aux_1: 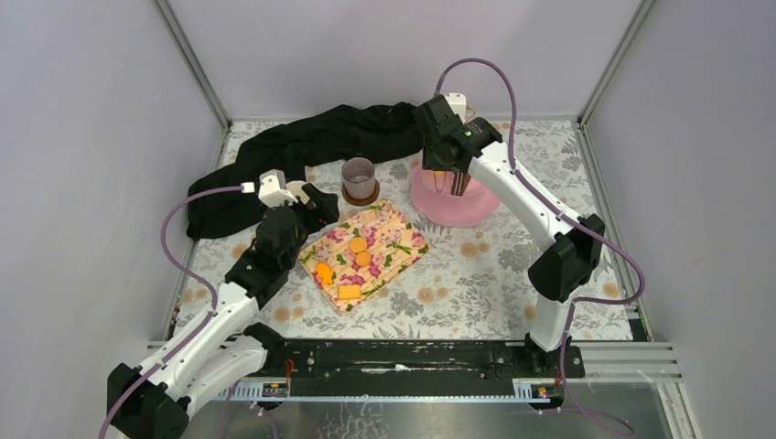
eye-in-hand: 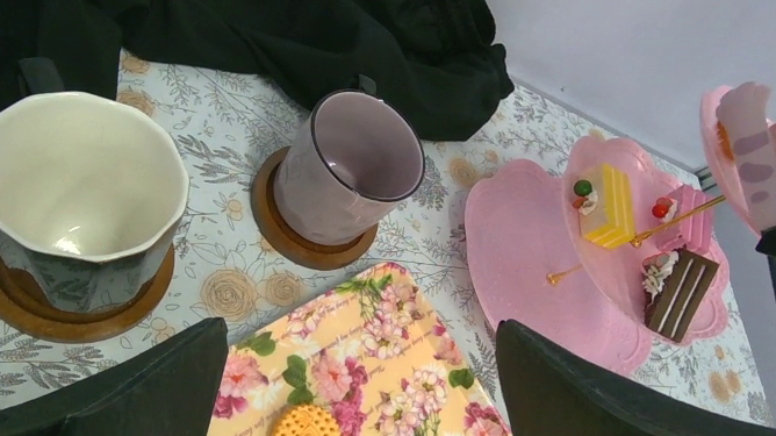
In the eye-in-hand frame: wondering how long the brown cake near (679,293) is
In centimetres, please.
around 6.8 cm
